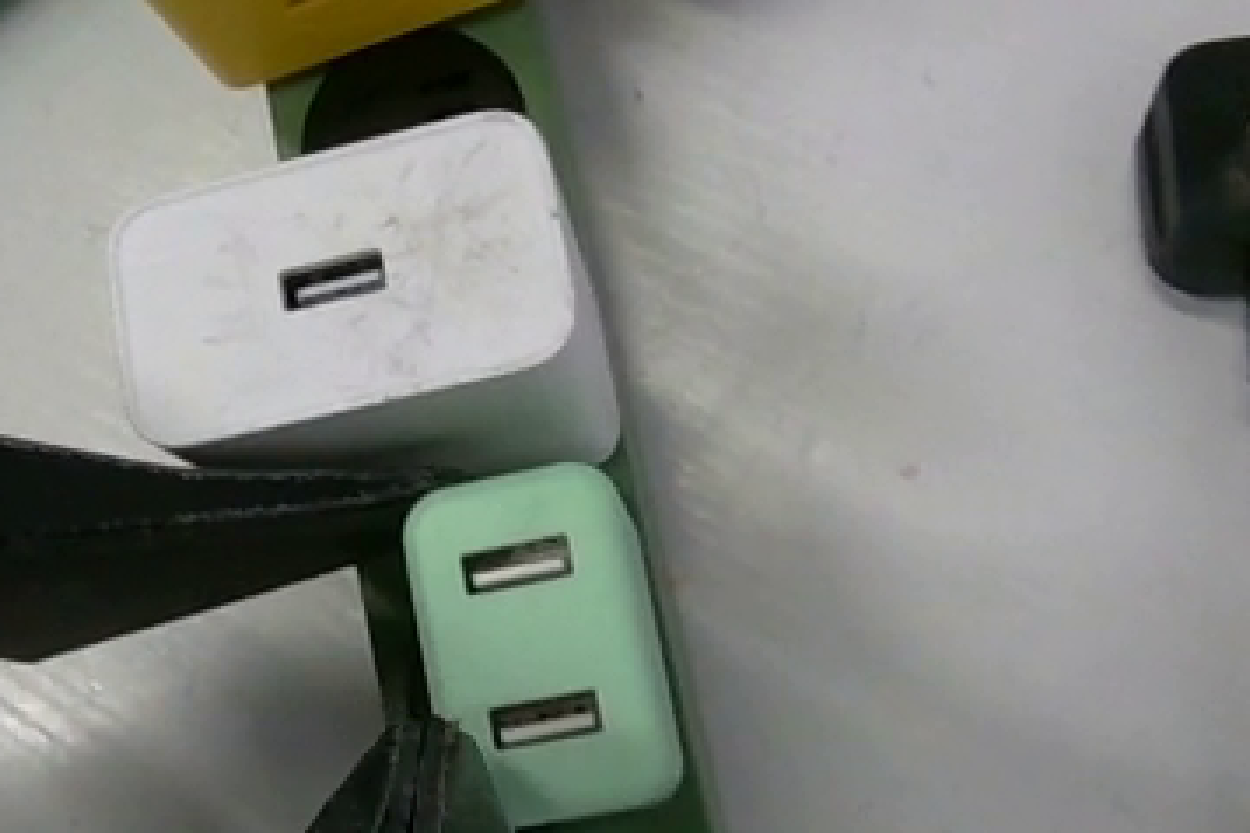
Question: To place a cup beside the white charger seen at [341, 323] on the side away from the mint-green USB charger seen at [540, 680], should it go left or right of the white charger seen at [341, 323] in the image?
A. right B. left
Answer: B

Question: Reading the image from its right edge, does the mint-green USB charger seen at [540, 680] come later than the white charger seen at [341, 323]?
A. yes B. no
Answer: B

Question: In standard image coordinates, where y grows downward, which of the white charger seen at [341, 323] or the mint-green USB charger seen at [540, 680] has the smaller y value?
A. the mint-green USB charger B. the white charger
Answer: B

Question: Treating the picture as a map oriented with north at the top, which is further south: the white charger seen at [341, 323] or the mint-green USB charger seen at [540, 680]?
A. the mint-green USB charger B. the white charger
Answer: A

